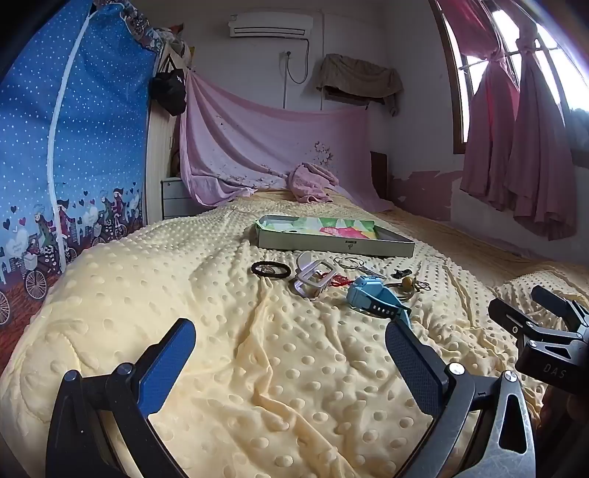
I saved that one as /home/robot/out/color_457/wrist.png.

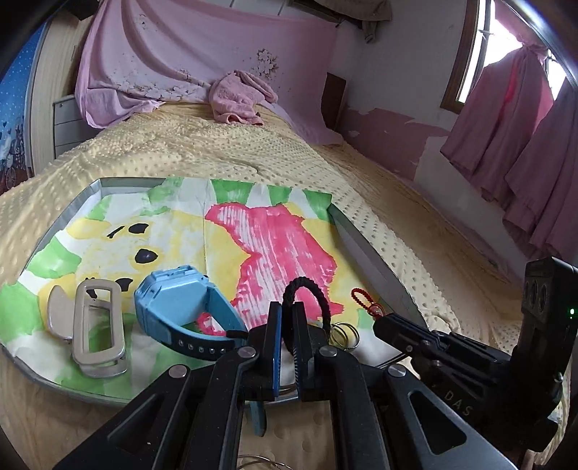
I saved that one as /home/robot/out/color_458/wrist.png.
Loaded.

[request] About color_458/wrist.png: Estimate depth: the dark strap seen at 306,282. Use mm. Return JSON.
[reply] {"result_mm": 139}
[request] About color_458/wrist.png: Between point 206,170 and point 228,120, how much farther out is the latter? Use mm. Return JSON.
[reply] {"result_mm": 392}
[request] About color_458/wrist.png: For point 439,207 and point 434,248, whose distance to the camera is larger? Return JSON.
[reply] {"result": "point 439,207"}
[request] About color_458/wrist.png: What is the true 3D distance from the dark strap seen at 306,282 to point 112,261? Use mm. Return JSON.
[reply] {"result_mm": 174}
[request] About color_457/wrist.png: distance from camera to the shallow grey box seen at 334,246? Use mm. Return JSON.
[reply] {"result_mm": 438}
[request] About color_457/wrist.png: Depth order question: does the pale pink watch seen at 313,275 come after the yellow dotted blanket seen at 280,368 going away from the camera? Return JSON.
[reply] {"result": true}
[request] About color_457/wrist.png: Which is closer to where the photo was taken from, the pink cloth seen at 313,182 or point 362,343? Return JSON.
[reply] {"result": "point 362,343"}
